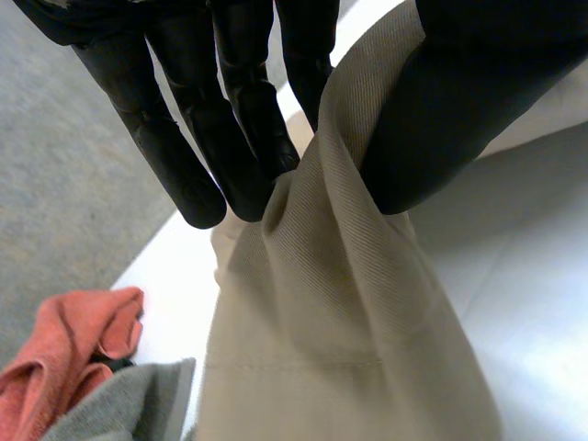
### farther from camera: the point at (562, 185) than the point at (172, 370)? Return a boolean.
False

### Quick check: how far is the point at (86, 273) from the point at (143, 337) in centimetres?
Around 22.8 centimeters.

### Give me the depth of the point at (546, 222). Answer in centimetres.
Around 23.7 centimeters.

### How far away from the viewer does the point at (27, 333) sit in centimetres?
Around 57.3 centimeters.

